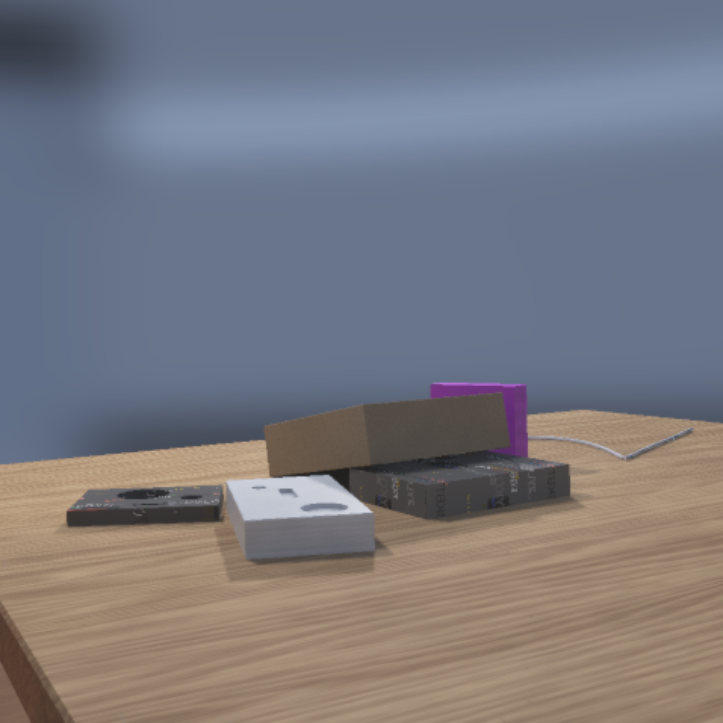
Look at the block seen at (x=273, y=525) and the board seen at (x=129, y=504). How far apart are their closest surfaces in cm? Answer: 0.4
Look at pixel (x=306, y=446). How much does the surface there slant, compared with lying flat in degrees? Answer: 90
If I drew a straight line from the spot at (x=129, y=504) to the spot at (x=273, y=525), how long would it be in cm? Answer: 14.6
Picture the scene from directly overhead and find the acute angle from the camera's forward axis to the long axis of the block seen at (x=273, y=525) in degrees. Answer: 13
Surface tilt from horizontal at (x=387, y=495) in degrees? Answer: 90
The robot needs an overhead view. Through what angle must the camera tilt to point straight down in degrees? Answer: 87
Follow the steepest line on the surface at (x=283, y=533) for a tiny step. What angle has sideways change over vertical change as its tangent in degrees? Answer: 0
